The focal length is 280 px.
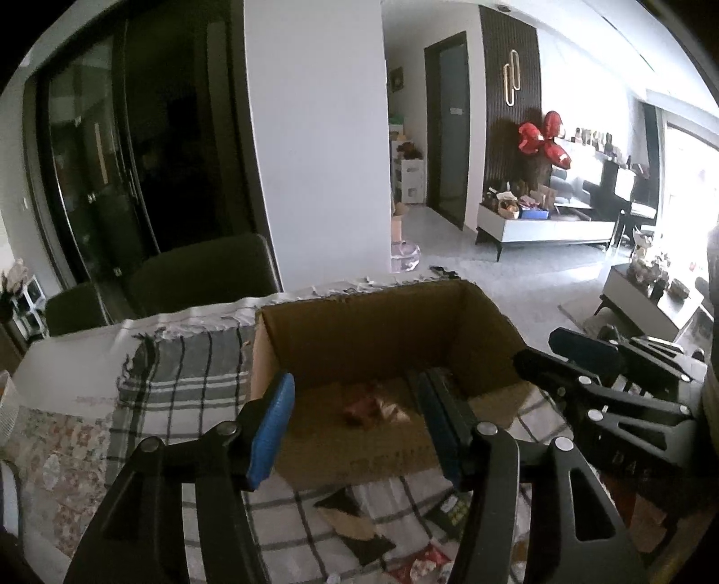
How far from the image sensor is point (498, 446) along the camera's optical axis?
0.06 meters

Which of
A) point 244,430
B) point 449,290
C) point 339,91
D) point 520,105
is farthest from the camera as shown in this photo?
point 520,105

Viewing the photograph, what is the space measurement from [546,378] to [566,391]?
0.02 m

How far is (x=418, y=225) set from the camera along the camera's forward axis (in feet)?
9.08

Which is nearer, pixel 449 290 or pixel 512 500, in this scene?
pixel 512 500

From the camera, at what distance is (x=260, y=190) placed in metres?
1.11

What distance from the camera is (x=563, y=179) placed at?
2009 millimetres

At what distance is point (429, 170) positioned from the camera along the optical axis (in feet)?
9.92

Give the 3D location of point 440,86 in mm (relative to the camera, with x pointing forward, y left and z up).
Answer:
(2273, -941, 2458)

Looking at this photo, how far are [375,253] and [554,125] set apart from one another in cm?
218.4

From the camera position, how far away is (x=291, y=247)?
1313 mm

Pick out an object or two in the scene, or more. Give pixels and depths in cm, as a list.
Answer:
- open cardboard box (454, 324): 32.2 cm
- grey-and-white checked cloth (189, 382): 37.9 cm

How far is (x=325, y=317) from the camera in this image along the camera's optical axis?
0.939ft

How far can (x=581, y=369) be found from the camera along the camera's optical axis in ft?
0.33

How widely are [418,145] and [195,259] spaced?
3.38 m

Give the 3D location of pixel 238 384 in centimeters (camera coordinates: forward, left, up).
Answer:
(37.8, 17.7, -11.9)

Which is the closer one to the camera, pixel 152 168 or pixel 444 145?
pixel 152 168

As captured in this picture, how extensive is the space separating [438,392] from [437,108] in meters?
3.47
